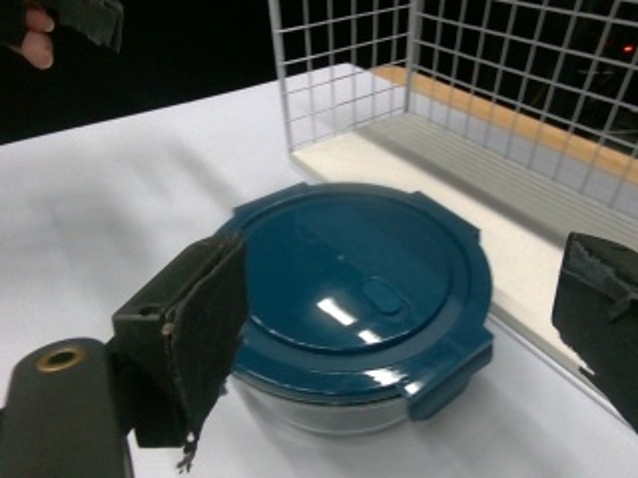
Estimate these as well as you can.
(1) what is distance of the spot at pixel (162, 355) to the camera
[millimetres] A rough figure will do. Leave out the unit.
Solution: 69
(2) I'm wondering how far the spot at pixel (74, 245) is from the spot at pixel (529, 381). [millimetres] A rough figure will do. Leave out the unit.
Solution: 332
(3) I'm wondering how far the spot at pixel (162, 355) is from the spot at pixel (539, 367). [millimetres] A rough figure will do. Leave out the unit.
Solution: 233
